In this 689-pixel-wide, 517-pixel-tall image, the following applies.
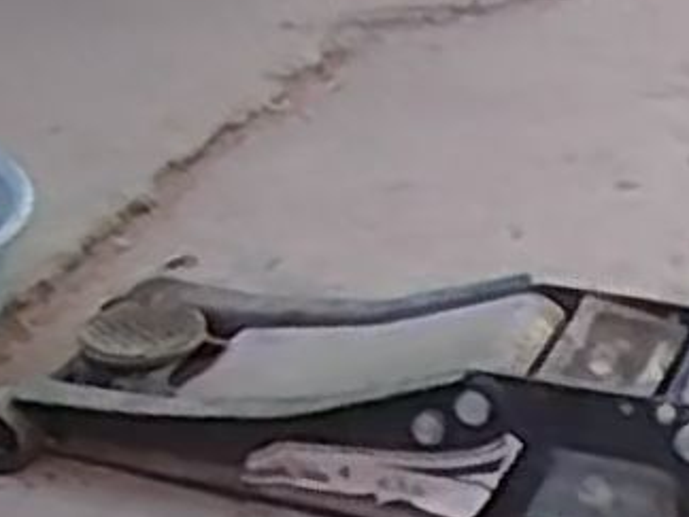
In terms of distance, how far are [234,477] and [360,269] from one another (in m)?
0.47

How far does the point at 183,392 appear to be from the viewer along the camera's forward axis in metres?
1.34

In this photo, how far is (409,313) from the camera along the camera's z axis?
54.91 inches

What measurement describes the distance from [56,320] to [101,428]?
10.61 inches

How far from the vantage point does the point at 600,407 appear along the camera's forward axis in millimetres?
1224

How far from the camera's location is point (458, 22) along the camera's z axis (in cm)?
248.4

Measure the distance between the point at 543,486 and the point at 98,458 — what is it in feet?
1.18

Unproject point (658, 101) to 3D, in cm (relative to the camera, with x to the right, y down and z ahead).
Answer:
(38.7, -19.5, 211.7)

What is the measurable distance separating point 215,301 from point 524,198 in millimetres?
540

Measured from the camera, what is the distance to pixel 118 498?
132.3 centimetres

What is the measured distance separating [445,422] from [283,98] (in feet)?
3.12

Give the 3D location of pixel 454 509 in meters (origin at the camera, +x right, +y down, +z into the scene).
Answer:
(0.081, 0.187, 1.280)

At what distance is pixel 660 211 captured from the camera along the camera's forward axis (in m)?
1.85

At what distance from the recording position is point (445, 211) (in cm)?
187.7

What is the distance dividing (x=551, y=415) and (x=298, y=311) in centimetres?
29.6

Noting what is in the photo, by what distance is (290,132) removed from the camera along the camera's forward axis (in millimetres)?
2052

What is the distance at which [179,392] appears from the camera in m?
1.35

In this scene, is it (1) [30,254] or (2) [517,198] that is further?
(2) [517,198]

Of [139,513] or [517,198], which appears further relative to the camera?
[517,198]

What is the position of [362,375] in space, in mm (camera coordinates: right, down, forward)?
(14, 90, 1319)

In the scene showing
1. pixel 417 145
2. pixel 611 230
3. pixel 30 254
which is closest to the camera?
pixel 30 254

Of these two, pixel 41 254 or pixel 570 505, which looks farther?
pixel 41 254

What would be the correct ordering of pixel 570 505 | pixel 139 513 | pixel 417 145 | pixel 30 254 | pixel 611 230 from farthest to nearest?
pixel 417 145 → pixel 611 230 → pixel 30 254 → pixel 139 513 → pixel 570 505
